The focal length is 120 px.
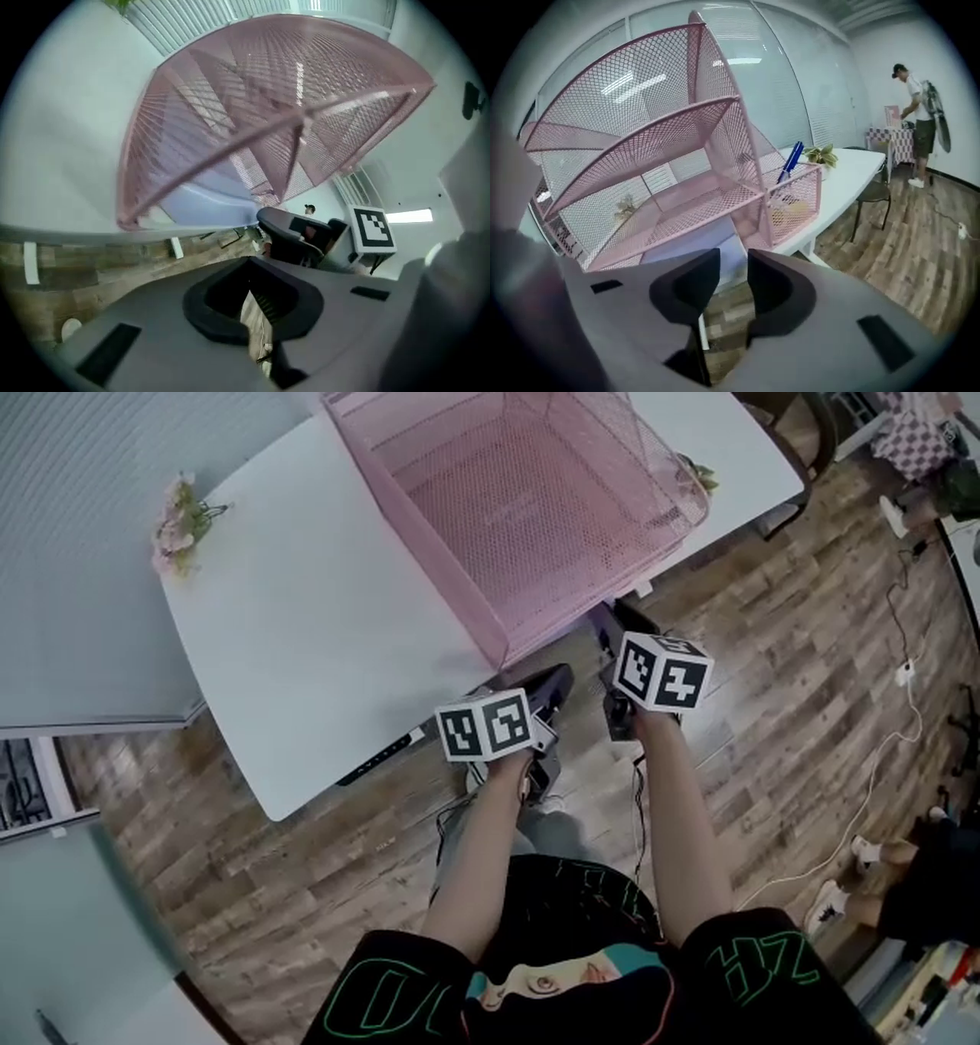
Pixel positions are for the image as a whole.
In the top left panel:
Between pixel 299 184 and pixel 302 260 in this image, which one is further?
pixel 299 184

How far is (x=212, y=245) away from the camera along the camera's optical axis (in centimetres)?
128.8

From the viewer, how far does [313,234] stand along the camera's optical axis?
0.448ft

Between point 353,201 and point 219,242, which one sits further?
point 353,201

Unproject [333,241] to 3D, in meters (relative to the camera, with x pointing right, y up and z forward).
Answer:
(0.110, -0.055, 0.120)

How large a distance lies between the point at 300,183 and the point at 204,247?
4.004 feet

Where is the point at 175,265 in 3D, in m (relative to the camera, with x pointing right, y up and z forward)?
(-0.550, -0.519, 0.726)

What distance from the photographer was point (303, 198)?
3.084 meters

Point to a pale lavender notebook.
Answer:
[203,201]

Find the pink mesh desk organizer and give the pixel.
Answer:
[291, 98]

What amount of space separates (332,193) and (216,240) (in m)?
3.328

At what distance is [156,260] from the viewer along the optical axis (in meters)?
0.618

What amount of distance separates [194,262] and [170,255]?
242 millimetres

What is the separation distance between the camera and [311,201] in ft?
9.912

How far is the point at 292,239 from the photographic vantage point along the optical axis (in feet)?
0.424

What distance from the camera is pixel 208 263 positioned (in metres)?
1.052

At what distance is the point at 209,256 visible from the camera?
1146mm

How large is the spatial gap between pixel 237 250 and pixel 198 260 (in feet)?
2.978

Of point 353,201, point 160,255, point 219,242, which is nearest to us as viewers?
point 160,255
